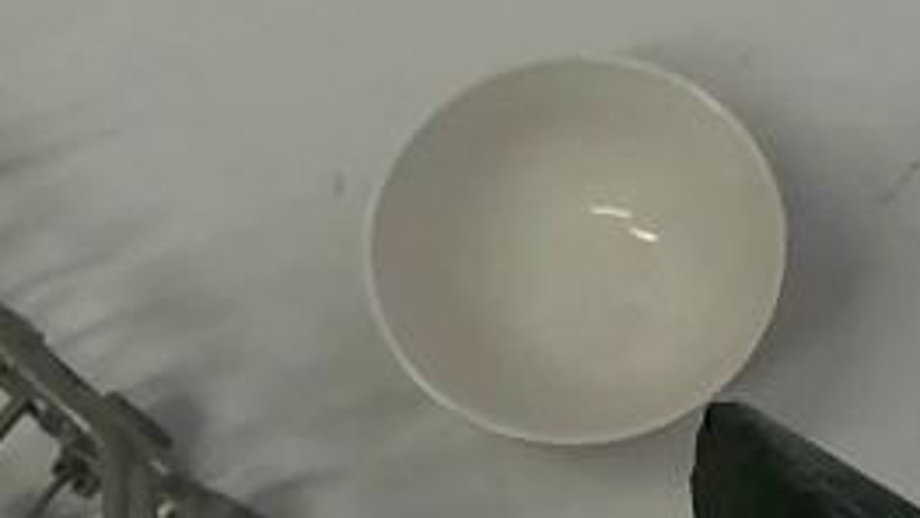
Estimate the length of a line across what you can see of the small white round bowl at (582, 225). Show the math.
Actual size ≈ 11.5 cm
Opposite edges: (369, 252), (785, 252)
Apparent size = 785 - 369 = 416 px
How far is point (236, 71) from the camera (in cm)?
49.0
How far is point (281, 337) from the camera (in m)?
0.451
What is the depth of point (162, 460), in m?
0.434
